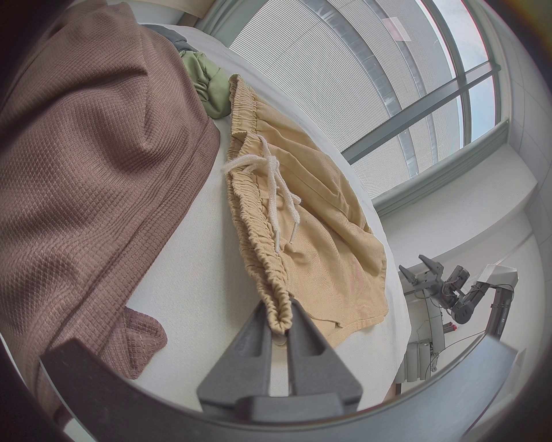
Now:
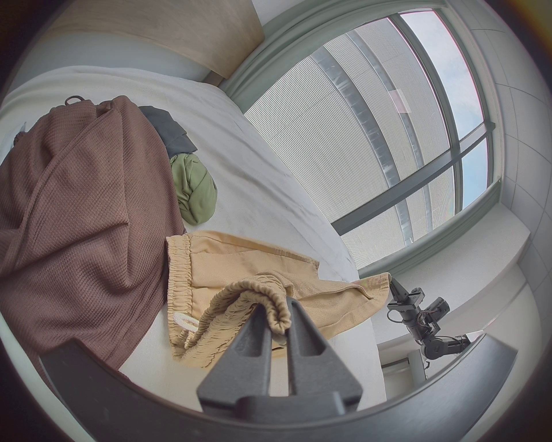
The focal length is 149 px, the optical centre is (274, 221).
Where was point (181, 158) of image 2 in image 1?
[191, 53]
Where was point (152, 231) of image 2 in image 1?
[175, 100]
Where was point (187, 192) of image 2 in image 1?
[204, 81]
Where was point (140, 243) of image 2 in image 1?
[162, 104]
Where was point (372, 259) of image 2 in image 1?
[384, 189]
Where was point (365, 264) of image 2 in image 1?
[376, 194]
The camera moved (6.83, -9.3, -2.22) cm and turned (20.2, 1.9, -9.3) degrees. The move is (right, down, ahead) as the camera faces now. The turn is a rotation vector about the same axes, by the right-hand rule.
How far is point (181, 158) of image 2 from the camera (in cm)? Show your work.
Match in image 1: (191, 53)
Lens distortion: too large to triangulate
Depth by eye ≈ 21.3 cm
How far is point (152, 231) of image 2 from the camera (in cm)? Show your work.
Match in image 1: (175, 100)
Lens distortion: too large to triangulate
Depth by eye ≈ 14.6 cm
